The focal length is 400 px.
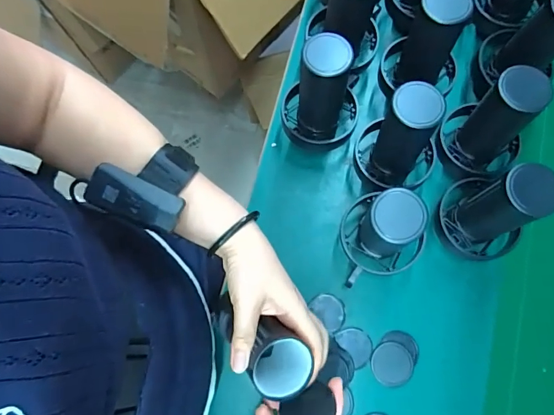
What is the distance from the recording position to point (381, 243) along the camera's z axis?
1.517 ft

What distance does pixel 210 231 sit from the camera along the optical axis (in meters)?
0.352

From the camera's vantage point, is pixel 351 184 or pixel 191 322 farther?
pixel 351 184

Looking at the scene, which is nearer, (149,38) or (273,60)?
(149,38)

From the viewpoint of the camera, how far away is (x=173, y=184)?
33.4cm

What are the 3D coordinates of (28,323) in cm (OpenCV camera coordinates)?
(-10.5, 5.0, 17.2)

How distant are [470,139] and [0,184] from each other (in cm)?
49.1

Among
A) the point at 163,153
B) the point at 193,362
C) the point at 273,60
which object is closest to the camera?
the point at 163,153

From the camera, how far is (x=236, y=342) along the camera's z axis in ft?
1.081

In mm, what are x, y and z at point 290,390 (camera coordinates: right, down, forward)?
(12, 155, 333)

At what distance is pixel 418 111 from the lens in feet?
1.289

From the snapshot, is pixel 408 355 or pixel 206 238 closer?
pixel 206 238

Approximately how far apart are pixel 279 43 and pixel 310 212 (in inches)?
23.80

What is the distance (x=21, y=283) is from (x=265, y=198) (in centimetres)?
39.8

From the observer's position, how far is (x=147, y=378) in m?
0.300

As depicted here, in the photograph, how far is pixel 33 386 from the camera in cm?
17.3

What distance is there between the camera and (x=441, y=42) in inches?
18.82

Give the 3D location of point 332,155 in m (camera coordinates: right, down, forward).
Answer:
(0.079, -0.073, 0.563)

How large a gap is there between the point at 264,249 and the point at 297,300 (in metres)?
0.054

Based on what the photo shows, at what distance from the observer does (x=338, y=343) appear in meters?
0.496

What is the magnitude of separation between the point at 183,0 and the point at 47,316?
637mm

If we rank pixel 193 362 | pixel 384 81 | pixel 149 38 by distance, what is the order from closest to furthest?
pixel 193 362 → pixel 384 81 → pixel 149 38

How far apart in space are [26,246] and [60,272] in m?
0.019
